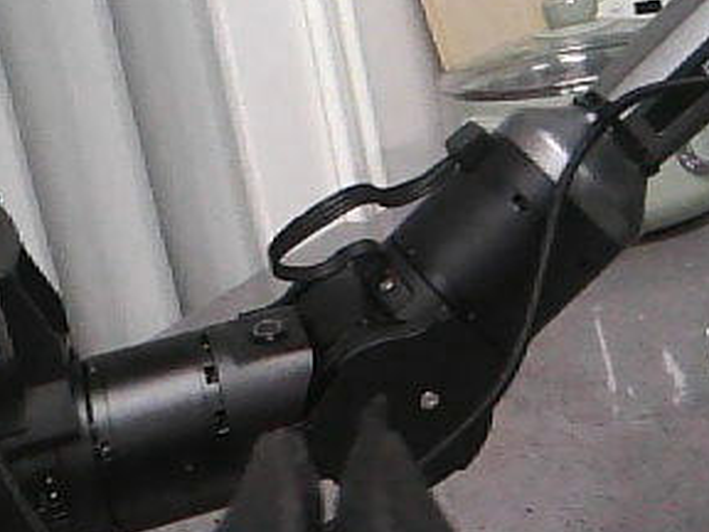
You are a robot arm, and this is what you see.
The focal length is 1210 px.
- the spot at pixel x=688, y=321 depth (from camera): 81 cm.
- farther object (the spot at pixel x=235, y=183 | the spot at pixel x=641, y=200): The spot at pixel x=235, y=183.
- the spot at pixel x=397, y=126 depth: 126 cm.
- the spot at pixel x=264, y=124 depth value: 110 cm.
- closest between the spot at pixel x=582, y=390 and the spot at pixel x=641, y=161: The spot at pixel x=641, y=161.
